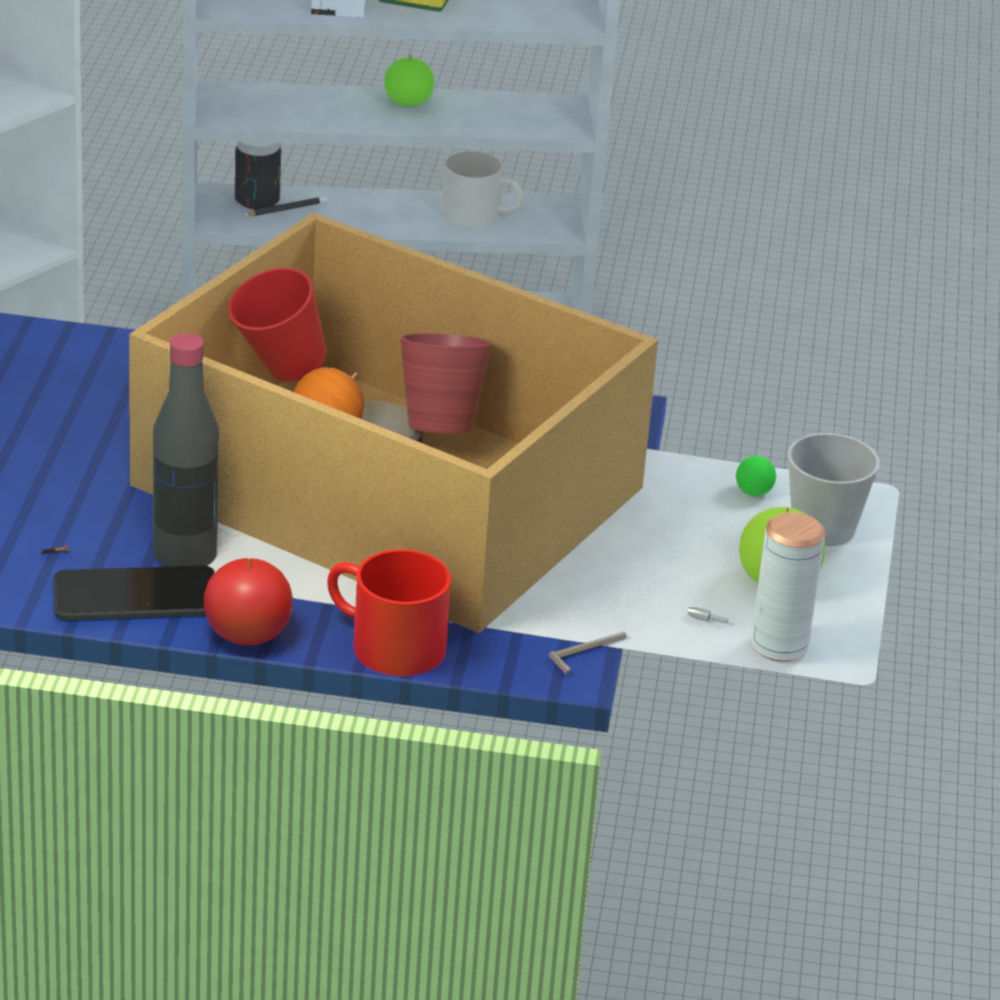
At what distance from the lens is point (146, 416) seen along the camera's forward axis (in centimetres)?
299.0

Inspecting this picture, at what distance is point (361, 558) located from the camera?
2.921 m

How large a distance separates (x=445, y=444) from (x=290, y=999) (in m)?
0.700

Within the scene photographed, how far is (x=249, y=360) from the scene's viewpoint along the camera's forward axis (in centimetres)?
314.1

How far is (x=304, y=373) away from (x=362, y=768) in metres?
0.676

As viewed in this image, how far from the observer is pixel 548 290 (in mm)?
4847

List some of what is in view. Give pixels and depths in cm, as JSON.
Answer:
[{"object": "mug", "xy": [397, 610], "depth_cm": 278.3}]

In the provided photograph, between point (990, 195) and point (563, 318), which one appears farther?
point (990, 195)

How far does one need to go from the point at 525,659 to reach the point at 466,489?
0.169m

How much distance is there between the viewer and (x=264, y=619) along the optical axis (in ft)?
9.208

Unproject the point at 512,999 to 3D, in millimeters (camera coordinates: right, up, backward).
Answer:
(10, -411, -2599)

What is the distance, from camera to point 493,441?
3146mm

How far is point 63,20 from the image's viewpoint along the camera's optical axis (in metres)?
3.811

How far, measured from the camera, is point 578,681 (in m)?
2.832

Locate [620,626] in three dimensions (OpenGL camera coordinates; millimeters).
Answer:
(111, -116, -2905)

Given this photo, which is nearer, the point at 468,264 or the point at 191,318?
the point at 191,318

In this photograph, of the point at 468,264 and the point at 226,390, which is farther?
the point at 468,264

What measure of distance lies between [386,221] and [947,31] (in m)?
1.532
